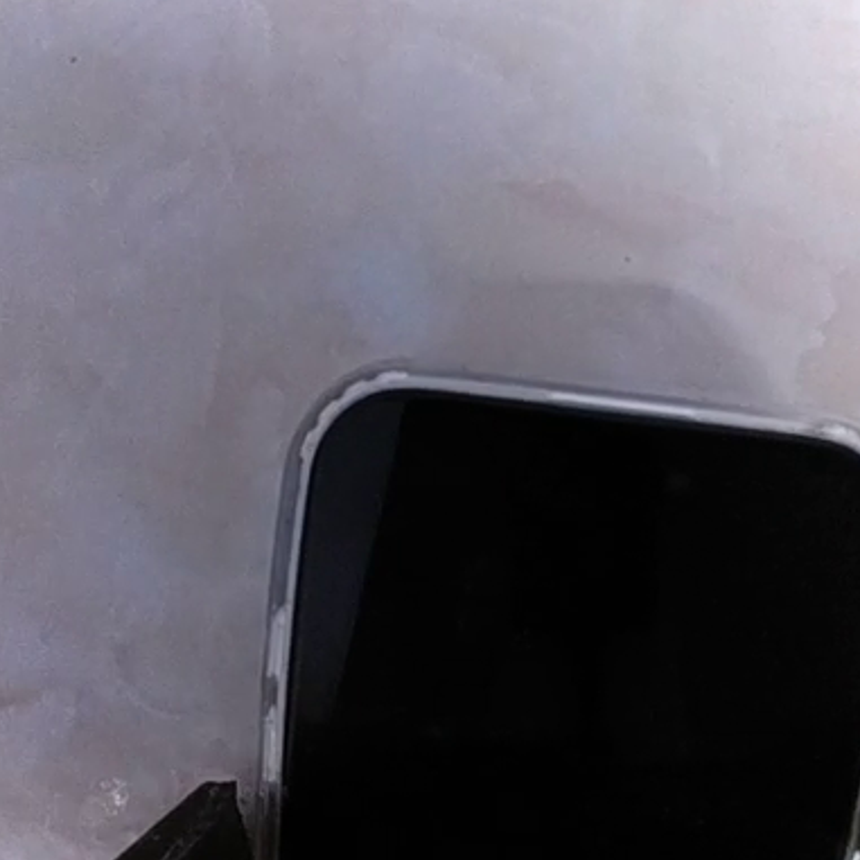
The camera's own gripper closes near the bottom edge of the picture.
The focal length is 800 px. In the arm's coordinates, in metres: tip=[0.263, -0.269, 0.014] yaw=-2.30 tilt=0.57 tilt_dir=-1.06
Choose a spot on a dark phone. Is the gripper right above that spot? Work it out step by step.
Dark phone: at (590, 651)
Going straight down, the gripper lands at: (553, 826)
Error right in the image ~ 0.003 m
Error up in the image ~ 0.025 m
Image right, in the arm's axes = (cos(yaw), sin(yaw)) = (cos(-2.30), sin(-2.30)) = (-0.666, -0.746)
Image up, in the arm's axes = (-sin(yaw), cos(yaw)) = (0.746, -0.666)
Move = error right * image right + error up * image up = 0.003 * (-0.666, -0.746) + 0.025 * (0.746, -0.666) = (0.017, -0.019) m
Goal = tip + move = (0.263, -0.269) + (0.017, -0.019) = (0.280, -0.288) m
Distance to move = sqrt(0.017**2 + (-0.019)**2) = 0.025 m
Lined up (within 0.02 m)? 0.025 >= 0.02, so no
